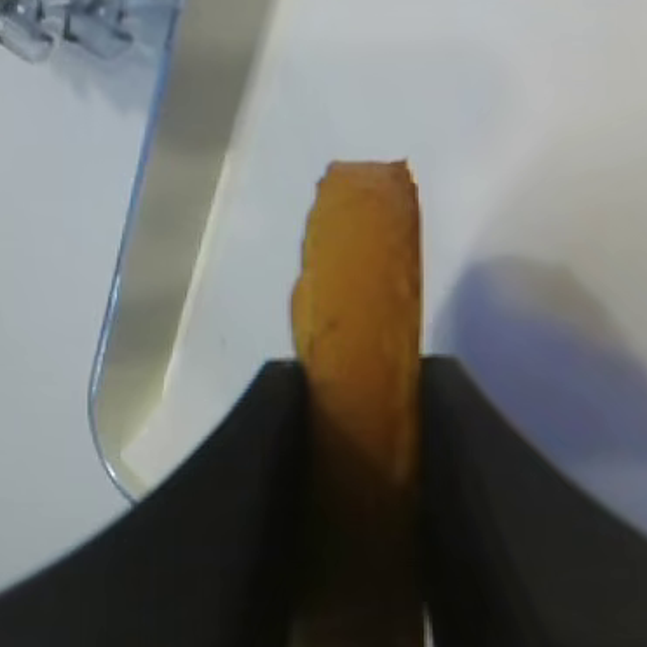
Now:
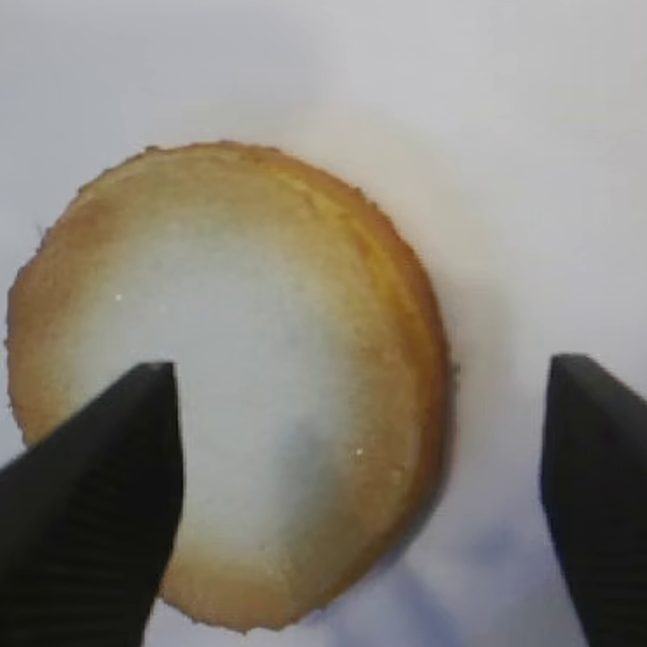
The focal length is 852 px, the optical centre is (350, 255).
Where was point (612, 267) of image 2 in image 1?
out of view
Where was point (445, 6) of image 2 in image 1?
out of view
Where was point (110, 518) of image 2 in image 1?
on the gripper
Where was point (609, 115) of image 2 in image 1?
out of view
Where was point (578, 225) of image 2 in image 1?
out of view
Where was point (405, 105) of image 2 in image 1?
out of view
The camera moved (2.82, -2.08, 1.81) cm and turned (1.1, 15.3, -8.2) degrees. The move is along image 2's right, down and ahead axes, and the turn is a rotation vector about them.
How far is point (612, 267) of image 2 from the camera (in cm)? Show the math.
Match in image 1: out of view, so can't triangulate
Depth ~ 15.2 cm
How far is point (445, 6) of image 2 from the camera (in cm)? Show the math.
Match in image 1: out of view, so can't triangulate
Depth ~ 15.7 cm
